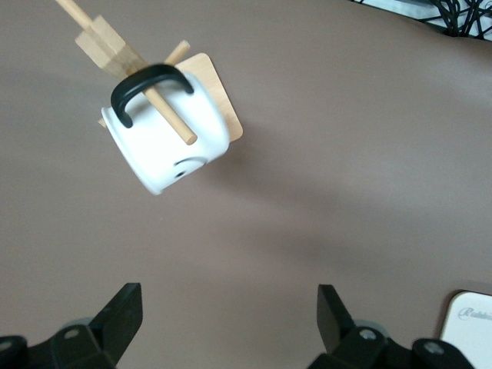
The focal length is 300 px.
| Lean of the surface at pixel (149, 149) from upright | 78° |
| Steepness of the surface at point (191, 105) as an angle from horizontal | 27° |
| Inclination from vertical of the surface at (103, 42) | 87° |
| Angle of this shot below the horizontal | 85° |
